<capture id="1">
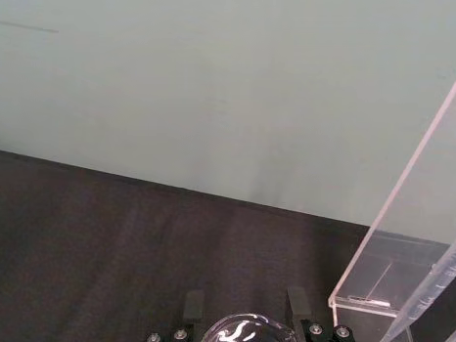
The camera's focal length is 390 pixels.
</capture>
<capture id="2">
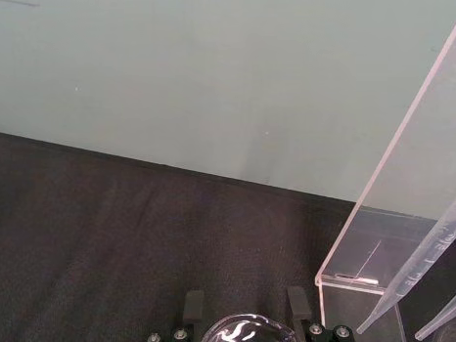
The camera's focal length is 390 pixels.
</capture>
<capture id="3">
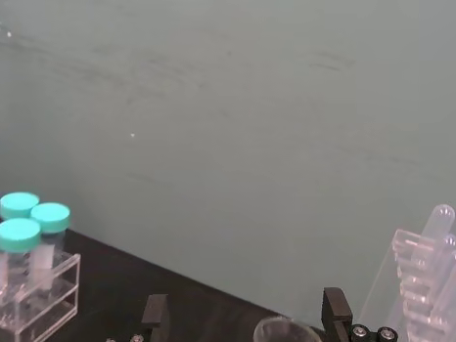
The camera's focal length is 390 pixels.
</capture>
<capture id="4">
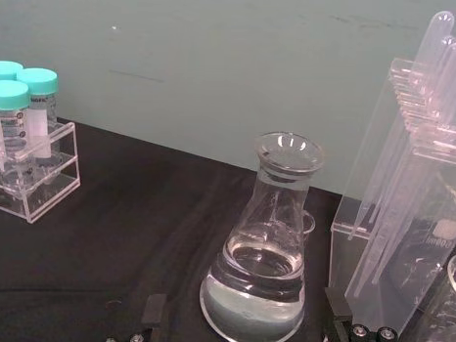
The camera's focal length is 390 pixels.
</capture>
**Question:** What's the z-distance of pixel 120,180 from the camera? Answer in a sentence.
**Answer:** The range from the camera to pixel 120,180 is 44.0 cm.

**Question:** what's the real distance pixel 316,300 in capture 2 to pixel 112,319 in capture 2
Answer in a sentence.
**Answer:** Measured point to point, pixel 316,300 in capture 2 and pixel 112,319 in capture 2 are 11.6 cm apart.

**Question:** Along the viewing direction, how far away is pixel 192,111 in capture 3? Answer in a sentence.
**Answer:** The camera is separated from pixel 192,111 in capture 3 by 71.3 cm.

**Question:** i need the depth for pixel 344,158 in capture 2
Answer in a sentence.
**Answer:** The range from the camera to pixel 344,158 in capture 2 is 60.7 cm.

